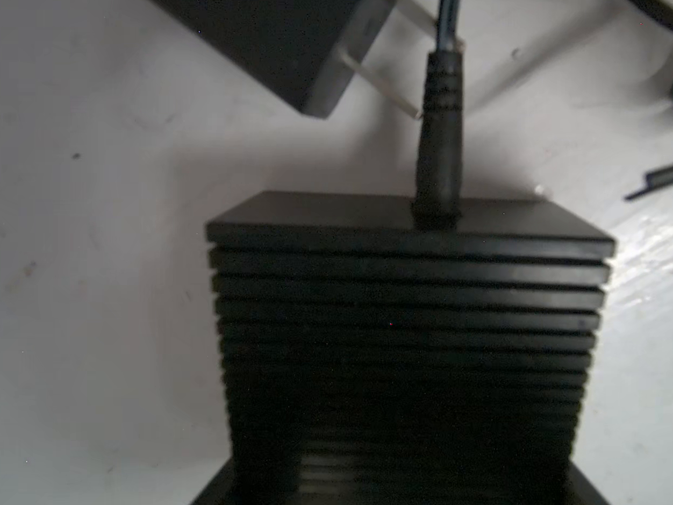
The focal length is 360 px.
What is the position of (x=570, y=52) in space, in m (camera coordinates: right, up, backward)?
(0.044, 0.035, -0.060)

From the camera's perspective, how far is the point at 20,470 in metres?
0.111

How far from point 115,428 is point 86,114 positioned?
0.071 m

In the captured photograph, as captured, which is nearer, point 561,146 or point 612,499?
point 561,146

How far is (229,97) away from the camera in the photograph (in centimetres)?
7.4

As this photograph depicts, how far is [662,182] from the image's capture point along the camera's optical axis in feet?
0.208

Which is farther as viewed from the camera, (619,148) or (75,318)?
(75,318)

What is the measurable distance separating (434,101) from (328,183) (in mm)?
28

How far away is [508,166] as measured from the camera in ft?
0.223

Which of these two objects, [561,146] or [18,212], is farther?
[18,212]

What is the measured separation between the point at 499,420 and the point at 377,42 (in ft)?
0.215

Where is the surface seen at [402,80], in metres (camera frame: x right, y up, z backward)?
(0.013, 0.031, -0.067)

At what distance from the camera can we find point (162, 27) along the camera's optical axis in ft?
0.236

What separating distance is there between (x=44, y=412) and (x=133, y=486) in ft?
0.092

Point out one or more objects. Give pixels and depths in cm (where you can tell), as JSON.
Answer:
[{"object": "network switch", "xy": [405, 326]}, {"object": "barrel power plug", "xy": [438, 147], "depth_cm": 5.6}]

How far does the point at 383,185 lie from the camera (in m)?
0.073

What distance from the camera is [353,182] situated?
0.244ft

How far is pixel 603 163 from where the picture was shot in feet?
0.212
